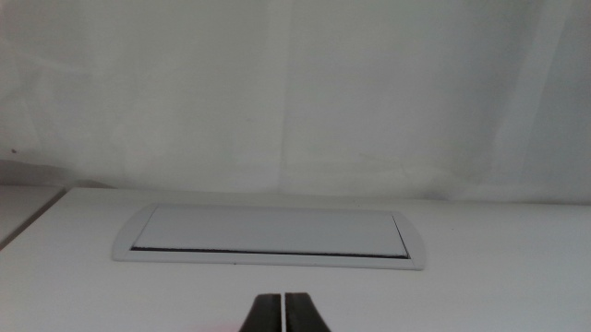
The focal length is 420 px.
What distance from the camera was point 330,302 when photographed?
14.92 inches

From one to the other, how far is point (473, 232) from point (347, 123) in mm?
202

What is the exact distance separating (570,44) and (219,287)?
483mm

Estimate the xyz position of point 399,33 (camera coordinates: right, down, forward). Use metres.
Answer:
(0.115, -0.156, 0.483)

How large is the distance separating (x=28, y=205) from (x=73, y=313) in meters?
0.237

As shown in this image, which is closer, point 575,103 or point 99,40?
point 99,40

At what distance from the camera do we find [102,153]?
55.5cm

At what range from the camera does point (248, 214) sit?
518mm

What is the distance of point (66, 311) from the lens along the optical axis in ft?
1.178

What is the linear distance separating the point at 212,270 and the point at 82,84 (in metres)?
0.287

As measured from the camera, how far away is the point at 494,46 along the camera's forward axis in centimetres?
49.4

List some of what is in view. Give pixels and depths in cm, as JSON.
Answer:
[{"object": "flat grey hatch plate", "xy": [270, 233], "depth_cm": 48.0}]

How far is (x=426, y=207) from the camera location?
0.560 meters

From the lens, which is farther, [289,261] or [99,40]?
[99,40]

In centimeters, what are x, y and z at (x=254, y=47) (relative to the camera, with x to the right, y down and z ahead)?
(-5.3, -14.0, 48.5)

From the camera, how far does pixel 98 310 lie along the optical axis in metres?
0.362

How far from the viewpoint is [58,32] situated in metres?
0.481

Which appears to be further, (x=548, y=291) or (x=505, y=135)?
(x=505, y=135)
